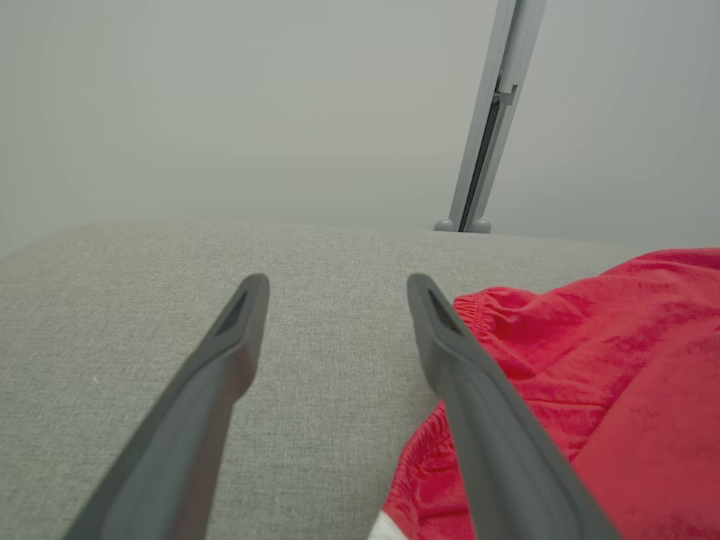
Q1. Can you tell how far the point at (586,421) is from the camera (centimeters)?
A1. 19.3cm

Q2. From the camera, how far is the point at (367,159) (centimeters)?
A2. 72.9cm

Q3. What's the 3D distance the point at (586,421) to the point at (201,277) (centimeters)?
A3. 30.0cm

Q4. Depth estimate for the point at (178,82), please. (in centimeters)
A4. 64.6cm

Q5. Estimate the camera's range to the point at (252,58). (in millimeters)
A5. 633mm

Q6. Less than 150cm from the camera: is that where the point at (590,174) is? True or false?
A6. true

